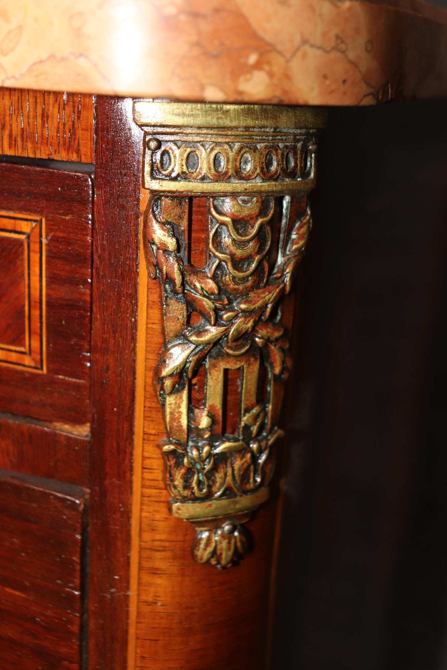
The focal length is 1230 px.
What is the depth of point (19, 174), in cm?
43.2
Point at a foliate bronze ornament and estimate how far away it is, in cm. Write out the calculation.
Location: (224, 299)
Edge pixels: (218, 567), (231, 108)
Apparent size = sqrt((231 - 218)^2 + (567 - 108)^2) = 459 px
True size: about 15.5 cm
Distance from the camera = focal length * true size / apparent size = 1230 * 15.5 / 459 = 41.5 cm
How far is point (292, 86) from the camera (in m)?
0.37
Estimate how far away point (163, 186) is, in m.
0.40
